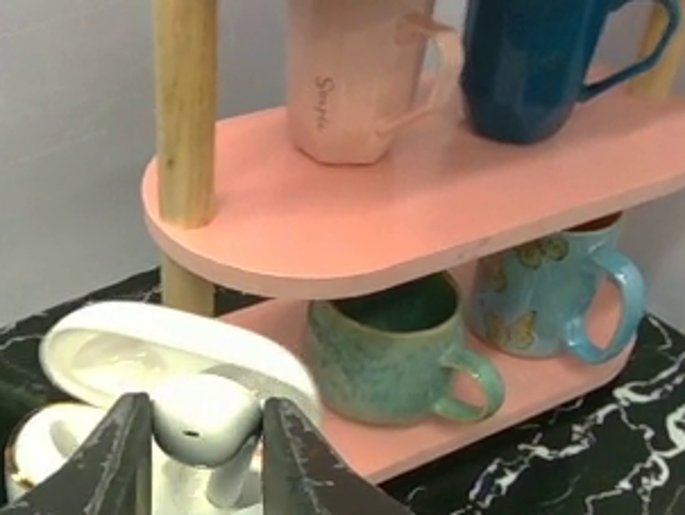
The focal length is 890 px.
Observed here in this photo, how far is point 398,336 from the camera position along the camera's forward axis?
0.547 metres

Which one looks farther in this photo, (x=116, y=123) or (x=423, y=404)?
(x=116, y=123)

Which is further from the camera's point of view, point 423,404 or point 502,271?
point 502,271

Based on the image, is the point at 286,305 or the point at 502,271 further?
the point at 286,305

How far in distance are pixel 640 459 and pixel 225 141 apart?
1.184 ft

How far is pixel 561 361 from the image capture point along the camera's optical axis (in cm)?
66.8

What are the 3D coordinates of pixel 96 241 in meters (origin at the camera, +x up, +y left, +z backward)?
(0.014, 0.212, -0.748)

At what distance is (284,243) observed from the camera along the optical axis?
0.472m

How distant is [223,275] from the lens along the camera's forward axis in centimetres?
45.7

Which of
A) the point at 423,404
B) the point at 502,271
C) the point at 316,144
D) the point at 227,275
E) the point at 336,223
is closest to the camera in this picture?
the point at 227,275

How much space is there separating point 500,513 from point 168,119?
33.7cm

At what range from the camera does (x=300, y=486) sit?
0.101m

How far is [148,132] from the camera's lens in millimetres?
733

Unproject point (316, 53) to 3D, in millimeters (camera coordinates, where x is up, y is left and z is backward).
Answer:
(110, 15, -489)

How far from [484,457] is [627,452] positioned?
10.3cm

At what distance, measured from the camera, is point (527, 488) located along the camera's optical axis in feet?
1.994

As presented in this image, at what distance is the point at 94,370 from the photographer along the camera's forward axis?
162 millimetres

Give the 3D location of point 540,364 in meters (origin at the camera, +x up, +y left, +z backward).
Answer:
(-0.078, -0.141, -0.666)

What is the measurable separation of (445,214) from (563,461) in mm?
225

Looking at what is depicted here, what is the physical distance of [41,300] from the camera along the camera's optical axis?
73.3 cm

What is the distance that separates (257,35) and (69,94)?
0.178 meters

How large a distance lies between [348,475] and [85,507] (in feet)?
0.104

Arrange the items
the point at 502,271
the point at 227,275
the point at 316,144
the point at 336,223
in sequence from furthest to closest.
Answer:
the point at 502,271, the point at 316,144, the point at 336,223, the point at 227,275
